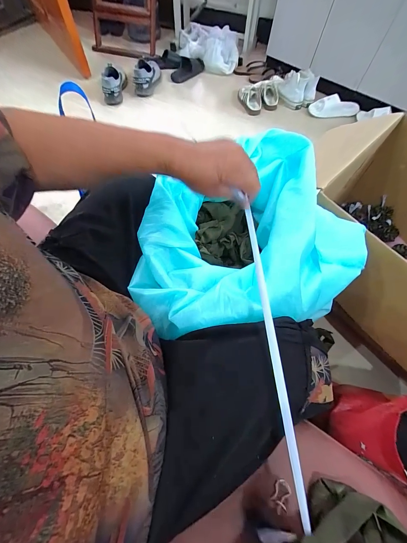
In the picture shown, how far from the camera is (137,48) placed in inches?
72.04

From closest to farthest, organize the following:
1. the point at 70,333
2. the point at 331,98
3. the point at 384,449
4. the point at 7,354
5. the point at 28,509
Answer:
1. the point at 28,509
2. the point at 7,354
3. the point at 70,333
4. the point at 384,449
5. the point at 331,98

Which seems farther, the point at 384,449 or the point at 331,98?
the point at 331,98

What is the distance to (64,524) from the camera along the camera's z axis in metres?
0.132

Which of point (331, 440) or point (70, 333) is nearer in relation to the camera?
point (70, 333)

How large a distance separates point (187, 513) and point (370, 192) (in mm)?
1135

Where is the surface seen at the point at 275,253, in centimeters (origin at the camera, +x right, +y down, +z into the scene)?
(11.9, -3.0, 39.6)

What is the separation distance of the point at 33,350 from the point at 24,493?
0.078 metres

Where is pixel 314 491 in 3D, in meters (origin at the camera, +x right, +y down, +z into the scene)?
(0.140, 0.277, 0.304)

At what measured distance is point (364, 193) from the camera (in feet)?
3.181

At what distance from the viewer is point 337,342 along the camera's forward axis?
792 millimetres

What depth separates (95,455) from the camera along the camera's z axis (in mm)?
161

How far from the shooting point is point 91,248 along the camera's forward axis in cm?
40.4

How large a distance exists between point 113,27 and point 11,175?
2372mm

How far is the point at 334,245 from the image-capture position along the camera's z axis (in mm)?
456

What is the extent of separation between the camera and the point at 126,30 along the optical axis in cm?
174.2

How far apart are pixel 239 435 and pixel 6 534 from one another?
212 mm

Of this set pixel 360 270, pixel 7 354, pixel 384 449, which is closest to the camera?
pixel 7 354

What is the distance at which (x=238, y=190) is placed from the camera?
0.989ft

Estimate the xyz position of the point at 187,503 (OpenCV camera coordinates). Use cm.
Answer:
(-1.8, 25.8, 26.8)

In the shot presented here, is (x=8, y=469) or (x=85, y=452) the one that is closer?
(x=8, y=469)

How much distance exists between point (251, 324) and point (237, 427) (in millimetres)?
128

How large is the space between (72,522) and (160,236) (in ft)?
1.146
